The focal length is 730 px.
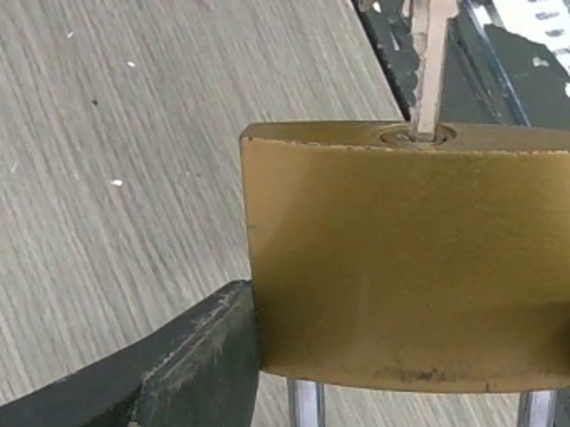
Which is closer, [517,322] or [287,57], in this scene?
[517,322]

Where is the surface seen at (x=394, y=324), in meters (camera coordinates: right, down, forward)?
(0.020, 0.020, 0.133)

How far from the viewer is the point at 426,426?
0.941ft

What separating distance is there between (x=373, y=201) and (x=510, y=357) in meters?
0.040

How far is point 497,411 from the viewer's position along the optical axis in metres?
0.298

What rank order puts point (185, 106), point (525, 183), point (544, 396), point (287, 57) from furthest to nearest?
point (287, 57), point (185, 106), point (544, 396), point (525, 183)

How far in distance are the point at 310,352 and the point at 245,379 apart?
13 millimetres

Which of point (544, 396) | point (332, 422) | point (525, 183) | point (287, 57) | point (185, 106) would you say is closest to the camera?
point (525, 183)

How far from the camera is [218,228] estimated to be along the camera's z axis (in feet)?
0.944

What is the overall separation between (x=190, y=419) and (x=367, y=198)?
0.046m

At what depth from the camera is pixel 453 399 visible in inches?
11.55

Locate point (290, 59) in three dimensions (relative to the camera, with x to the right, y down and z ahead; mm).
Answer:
(4, -67, 322)

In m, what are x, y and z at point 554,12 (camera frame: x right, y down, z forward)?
(0.147, -0.111, 0.379)

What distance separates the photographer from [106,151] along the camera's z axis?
285 millimetres

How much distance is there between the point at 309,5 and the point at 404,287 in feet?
0.757

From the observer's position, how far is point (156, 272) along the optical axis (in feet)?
0.906

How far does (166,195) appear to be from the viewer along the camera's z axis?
28.6 cm

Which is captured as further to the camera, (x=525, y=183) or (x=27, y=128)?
(x=27, y=128)

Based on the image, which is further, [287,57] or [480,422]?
[287,57]

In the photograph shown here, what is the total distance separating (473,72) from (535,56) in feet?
0.133

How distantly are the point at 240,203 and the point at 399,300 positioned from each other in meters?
0.168

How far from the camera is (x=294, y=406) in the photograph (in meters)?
0.154

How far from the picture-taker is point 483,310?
0.420 ft
